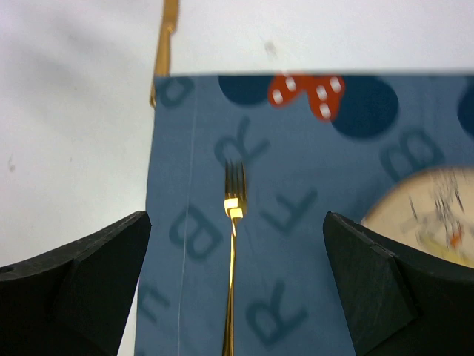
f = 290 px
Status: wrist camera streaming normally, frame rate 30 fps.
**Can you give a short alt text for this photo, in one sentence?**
A fork lies on a blue mat printed with letters, seen between two dark gripper fingers.

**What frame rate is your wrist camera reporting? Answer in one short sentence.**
The wrist camera is reporting 30 fps.

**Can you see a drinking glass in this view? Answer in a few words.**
No, no drinking glass.

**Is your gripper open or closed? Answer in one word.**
Open

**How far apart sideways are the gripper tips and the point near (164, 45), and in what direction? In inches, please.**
3.4 to the left

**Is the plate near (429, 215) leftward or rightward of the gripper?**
right

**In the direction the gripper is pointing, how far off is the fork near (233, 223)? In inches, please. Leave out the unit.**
3.3

